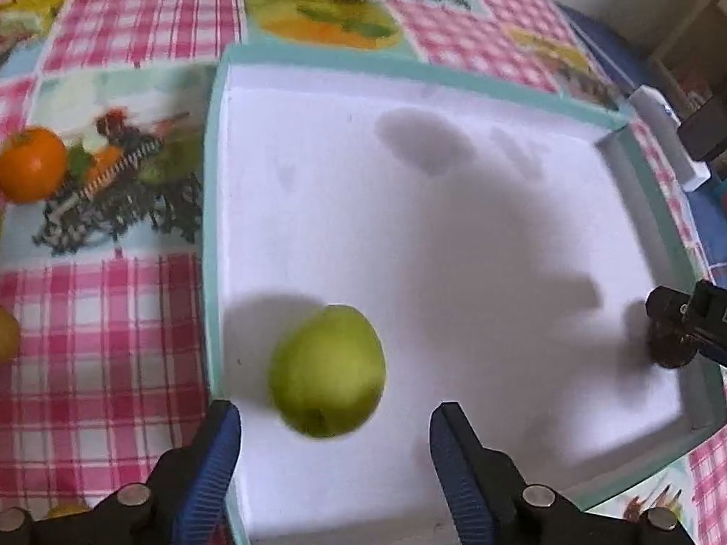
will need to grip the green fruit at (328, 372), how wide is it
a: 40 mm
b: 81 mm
a
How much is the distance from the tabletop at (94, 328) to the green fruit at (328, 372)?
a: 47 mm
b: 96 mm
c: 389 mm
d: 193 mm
b
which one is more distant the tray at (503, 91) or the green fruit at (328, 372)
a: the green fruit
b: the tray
b
